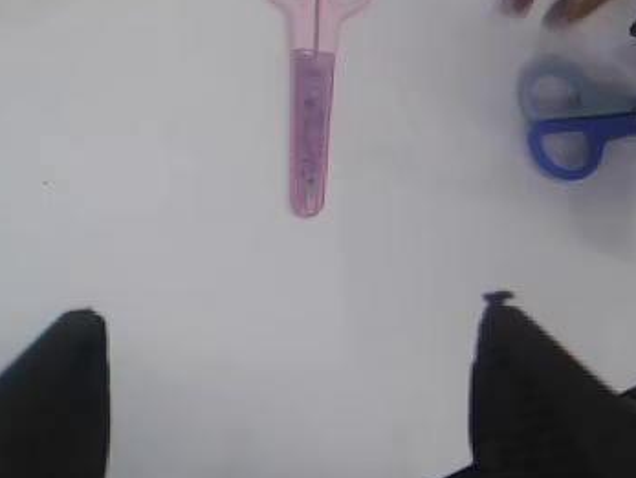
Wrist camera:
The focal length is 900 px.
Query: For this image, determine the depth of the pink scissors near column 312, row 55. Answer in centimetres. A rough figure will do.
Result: 37 centimetres
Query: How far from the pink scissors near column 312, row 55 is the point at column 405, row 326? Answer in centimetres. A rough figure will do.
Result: 12 centimetres
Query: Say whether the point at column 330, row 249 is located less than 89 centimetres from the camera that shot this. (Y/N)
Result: Y
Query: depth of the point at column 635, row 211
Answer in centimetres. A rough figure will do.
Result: 41 centimetres
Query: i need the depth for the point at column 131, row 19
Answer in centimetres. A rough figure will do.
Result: 35 centimetres
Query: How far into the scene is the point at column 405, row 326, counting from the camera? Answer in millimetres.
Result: 375 millimetres
